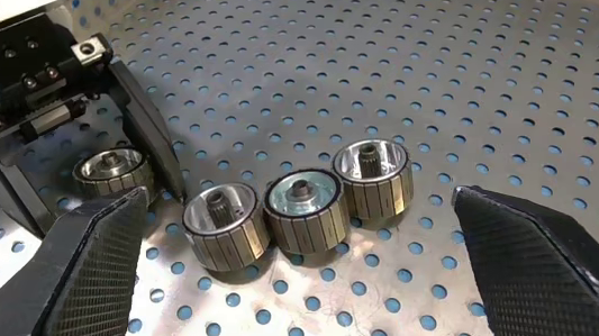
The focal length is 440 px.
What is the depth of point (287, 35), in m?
0.315
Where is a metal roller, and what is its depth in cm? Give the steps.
Position in the image: (305, 205)
Edges: (297, 171), (317, 252)
Apparent span = sqrt((317 - 297)^2 + (252 - 171)^2) = 83 px
True span: about 3.8 cm
Depth = focal length * true span / apparent span = 440 * 3.8 / 83 = 20.1 cm
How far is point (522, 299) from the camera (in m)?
0.077
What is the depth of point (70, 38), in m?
0.197
